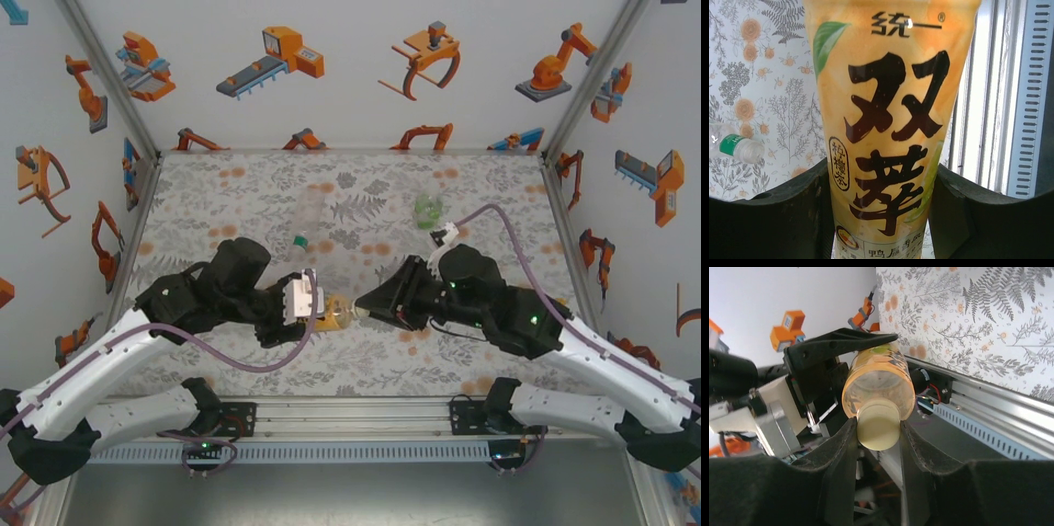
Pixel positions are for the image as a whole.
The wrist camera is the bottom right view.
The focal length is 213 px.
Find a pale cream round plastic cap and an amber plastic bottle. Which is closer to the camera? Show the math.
Pale cream round plastic cap: at (878, 431), depth ≈ 14.0 cm
Amber plastic bottle: at (877, 383), depth ≈ 17.0 cm
Depths: 14.0 < 17.0
Answer: pale cream round plastic cap
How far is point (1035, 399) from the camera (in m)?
0.34
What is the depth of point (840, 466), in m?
0.09
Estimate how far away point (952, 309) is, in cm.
43.8
